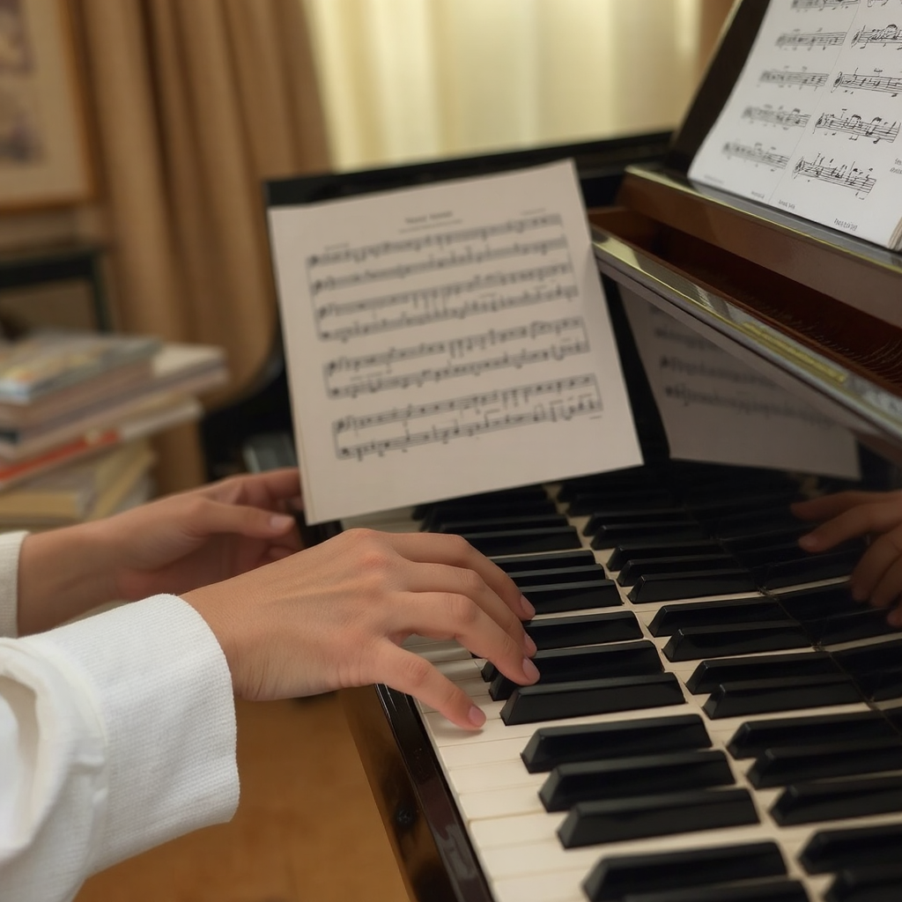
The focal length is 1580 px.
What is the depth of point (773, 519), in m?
0.88
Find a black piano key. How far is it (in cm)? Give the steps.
Pixel: (654, 816)
Endpoints: (558, 831), (752, 803)
Size in pixels = sqrt((752 - 558)^2 + (831 - 803)^2) = 196 px
Physical size: about 9.1 cm
Distance = focal length * physical size / size in pixels = 1580 * 9.1 / 196 = 73.4 cm
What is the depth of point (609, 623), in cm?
85.6
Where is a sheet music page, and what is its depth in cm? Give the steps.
Pixel: (448, 343)
Endpoints: (286, 356), (608, 329)
Size in pixels = sqrt((608 - 286)^2 + (356 - 329)^2) = 323 px
Physical size: about 20.3 cm
Distance = focal length * physical size / size in pixels = 1580 * 20.3 / 323 = 99.3 cm
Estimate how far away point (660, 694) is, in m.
0.81
